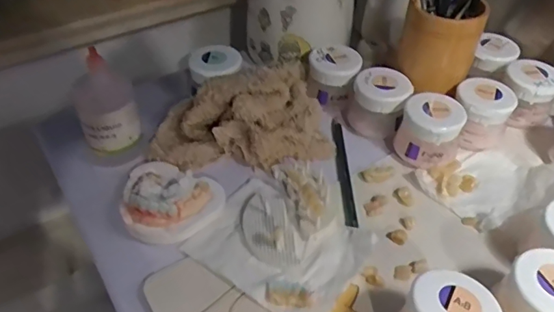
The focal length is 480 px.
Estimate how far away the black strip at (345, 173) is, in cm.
41.7
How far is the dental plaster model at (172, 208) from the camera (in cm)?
37.4
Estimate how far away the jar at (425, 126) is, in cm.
41.4
